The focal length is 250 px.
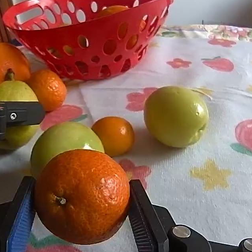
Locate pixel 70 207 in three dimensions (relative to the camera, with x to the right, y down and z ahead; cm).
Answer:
(-2.1, 3.3, 9.3)

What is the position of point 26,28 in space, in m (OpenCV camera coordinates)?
(-0.149, -0.152, 0.336)

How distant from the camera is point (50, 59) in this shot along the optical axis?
0.27 meters

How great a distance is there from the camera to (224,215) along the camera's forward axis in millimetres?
151

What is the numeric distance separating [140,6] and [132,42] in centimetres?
5.3

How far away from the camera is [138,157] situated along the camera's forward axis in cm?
20.1

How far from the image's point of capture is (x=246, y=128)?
0.22 m

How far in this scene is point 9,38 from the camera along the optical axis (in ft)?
4.24

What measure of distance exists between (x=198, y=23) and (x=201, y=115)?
6.811 feet

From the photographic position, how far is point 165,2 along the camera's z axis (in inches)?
9.60

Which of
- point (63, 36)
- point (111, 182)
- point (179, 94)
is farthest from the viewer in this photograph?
point (63, 36)

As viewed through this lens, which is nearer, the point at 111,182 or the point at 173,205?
the point at 111,182

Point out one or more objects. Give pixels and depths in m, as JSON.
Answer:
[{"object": "mandarin", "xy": [82, 195], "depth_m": 0.094}, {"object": "pear", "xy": [12, 94], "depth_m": 0.191}]

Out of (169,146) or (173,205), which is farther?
(169,146)

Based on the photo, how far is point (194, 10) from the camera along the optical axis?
190.7 cm

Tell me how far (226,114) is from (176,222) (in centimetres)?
13.3

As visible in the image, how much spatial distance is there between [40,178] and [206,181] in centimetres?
12.4

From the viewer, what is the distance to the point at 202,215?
153 millimetres
